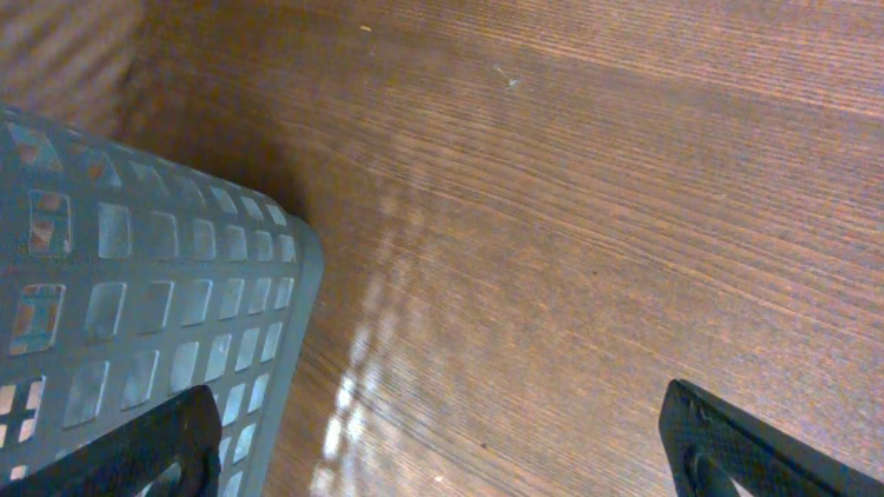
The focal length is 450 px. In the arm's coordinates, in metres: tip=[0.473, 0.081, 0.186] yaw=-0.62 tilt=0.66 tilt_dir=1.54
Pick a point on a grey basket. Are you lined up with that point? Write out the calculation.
Grey basket: at (140, 318)
Going straight down, the gripper lands at: (568, 329)
Offset right in the picture ≈ -0.162 m
Offset up in the picture ≈ 0.010 m
Picture right, in the arm's axes = (cos(yaw), sin(yaw)) = (cos(-0.62), sin(-0.62)) = (0.814, -0.581)
Picture up, in the arm's axes = (-sin(yaw), cos(yaw)) = (0.581, 0.814)
Move = offset right × picture right + offset up × picture up = -0.162 × (0.814, -0.581) + 0.010 × (0.581, 0.814) = (-0.126, 0.102) m
New position = tip + move = (0.473, 0.081) + (-0.126, 0.102) = (0.347, 0.183) m
Distance to move = √((-0.126)² + 0.102²) = 0.162 m
Lined up (within 0.02 m)? 0.162 ≥ 0.02, so no
